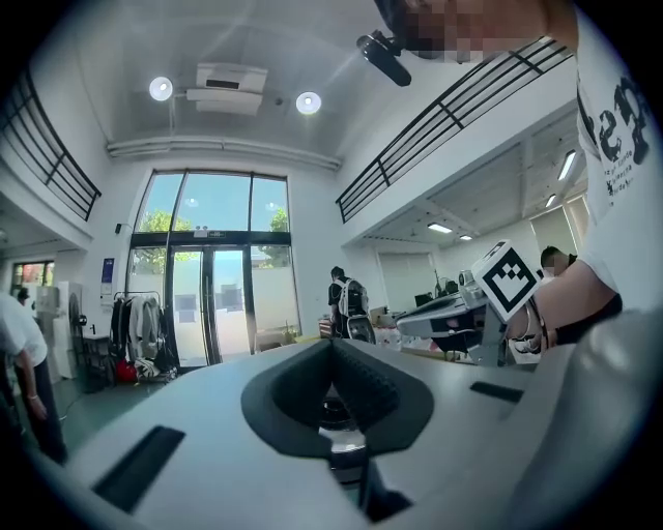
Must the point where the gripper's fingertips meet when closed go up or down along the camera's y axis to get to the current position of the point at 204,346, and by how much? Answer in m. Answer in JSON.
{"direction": "down", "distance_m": 1.710}

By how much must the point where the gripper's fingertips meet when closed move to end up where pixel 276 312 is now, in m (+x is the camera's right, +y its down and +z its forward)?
(-1.300, 1.106, 3.344)

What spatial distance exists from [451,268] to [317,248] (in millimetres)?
7102

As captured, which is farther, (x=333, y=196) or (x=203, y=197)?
(x=333, y=196)

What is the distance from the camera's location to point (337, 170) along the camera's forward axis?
505.7cm

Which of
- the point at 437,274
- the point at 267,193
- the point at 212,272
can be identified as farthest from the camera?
the point at 437,274

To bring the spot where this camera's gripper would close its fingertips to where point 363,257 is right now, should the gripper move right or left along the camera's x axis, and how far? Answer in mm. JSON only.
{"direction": "right", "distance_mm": 999}

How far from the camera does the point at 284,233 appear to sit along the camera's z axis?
13.157 feet

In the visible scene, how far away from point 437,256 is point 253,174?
886.2 centimetres

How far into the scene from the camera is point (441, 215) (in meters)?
3.590

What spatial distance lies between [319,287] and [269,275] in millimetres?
1268

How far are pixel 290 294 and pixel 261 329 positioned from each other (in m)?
1.066

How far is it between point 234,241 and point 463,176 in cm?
512.2

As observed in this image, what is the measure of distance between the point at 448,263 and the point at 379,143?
6.882 meters

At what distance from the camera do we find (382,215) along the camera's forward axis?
314.9cm

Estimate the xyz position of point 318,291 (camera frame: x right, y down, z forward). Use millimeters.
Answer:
(-325, 732, 3921)

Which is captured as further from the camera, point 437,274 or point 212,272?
point 437,274

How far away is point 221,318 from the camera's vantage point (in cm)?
285.9

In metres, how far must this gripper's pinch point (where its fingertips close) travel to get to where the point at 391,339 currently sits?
3.760

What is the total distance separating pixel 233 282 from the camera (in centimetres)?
317.2

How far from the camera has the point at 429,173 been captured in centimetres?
213.7

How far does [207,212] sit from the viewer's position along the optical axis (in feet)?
10.644

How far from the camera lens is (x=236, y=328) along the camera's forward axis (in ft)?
9.717

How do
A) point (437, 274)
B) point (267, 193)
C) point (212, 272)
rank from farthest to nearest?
point (437, 274) → point (267, 193) → point (212, 272)

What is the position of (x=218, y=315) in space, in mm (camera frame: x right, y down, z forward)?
(-2430, 1131, 2839)

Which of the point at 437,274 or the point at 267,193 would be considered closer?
the point at 267,193

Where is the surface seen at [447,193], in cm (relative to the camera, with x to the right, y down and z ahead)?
(256.2, -154.8, 283.8)
